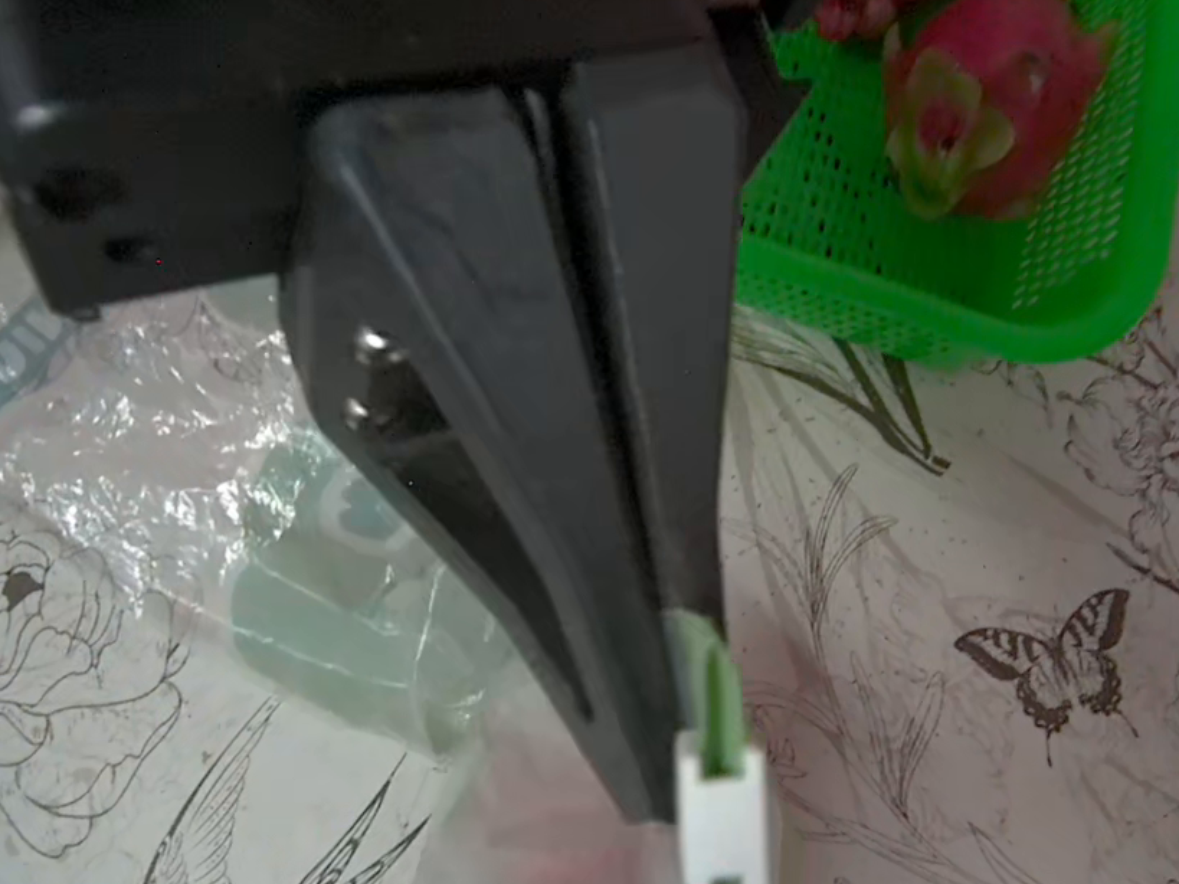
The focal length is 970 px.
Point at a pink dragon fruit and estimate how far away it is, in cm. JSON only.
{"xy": [996, 77], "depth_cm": 41.4}
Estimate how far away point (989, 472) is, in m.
0.475
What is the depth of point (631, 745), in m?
0.108
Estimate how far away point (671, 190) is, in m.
0.102
